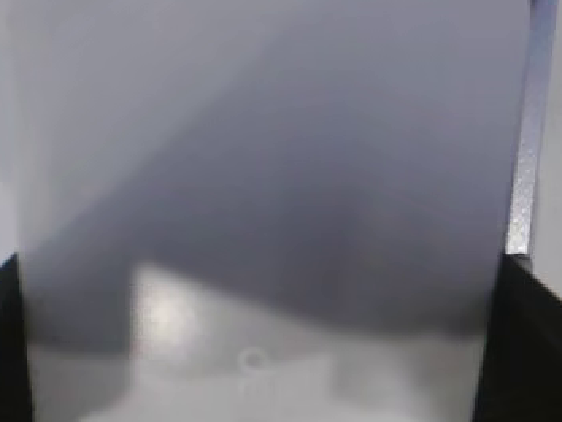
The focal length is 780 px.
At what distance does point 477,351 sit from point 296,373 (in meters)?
0.024

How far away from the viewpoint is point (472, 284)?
104 millimetres

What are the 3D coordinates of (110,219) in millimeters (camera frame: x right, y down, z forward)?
(-21, 1, 97)

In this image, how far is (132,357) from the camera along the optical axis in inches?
4.11

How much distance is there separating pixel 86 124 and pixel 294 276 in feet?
0.106

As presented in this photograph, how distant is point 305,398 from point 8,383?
3.8cm

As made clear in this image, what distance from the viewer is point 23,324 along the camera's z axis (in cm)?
10.0

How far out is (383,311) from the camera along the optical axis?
0.338ft

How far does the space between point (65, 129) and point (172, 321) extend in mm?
28

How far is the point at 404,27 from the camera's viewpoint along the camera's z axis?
0.091 metres

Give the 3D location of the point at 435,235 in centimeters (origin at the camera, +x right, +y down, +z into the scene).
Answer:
(2.0, 0.3, 10.0)

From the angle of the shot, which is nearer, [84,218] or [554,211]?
[84,218]

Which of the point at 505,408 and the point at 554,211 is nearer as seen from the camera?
the point at 505,408

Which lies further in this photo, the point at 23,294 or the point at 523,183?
the point at 523,183

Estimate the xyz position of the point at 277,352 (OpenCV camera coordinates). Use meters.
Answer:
(-0.001, 0.018, 0.105)

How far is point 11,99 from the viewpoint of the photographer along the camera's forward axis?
19.9cm

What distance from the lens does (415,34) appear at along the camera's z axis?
0.091 m

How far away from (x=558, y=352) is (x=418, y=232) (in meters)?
0.021

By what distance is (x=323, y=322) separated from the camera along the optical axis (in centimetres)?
10.3

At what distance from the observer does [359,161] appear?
0.314 feet
